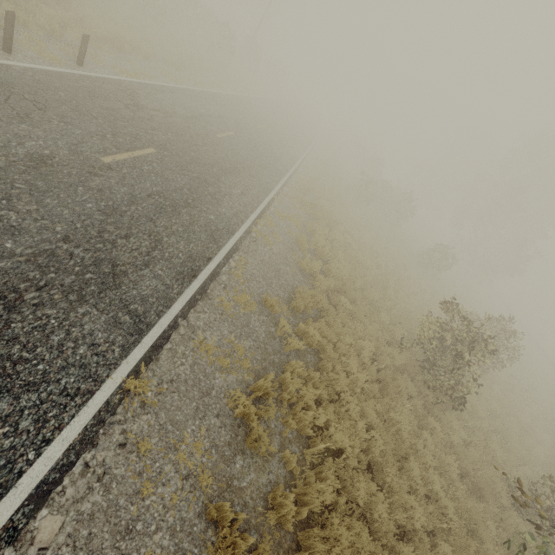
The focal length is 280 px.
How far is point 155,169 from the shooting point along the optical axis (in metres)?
8.01

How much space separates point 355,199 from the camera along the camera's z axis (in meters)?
25.7

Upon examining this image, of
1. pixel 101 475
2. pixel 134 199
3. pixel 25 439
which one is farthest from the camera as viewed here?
pixel 134 199

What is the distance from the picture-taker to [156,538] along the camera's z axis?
3400 mm

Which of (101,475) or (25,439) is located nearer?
(25,439)

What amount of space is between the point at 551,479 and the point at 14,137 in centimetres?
1608

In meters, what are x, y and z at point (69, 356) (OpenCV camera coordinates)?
(-2.89, 1.10, 3.86)

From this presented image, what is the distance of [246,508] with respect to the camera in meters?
4.21

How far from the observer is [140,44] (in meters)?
14.2

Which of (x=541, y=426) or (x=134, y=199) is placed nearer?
(x=134, y=199)

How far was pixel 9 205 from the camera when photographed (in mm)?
4621

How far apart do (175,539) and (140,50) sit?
794 inches

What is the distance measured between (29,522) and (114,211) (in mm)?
5146

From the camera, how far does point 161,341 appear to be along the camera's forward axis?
16.3 feet

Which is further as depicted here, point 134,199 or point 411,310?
point 411,310

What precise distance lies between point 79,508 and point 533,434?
62.7 feet

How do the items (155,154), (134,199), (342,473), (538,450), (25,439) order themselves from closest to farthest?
(25,439)
(342,473)
(134,199)
(155,154)
(538,450)

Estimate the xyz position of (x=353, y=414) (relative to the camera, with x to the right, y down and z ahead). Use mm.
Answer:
(1815, 3287, 6637)

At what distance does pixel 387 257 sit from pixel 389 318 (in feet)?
28.2

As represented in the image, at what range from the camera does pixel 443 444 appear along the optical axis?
811 cm

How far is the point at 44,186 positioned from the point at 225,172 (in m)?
6.62

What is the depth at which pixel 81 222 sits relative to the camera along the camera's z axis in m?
5.30

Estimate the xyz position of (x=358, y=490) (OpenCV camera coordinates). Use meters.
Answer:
(1.63, 4.29, 5.59)
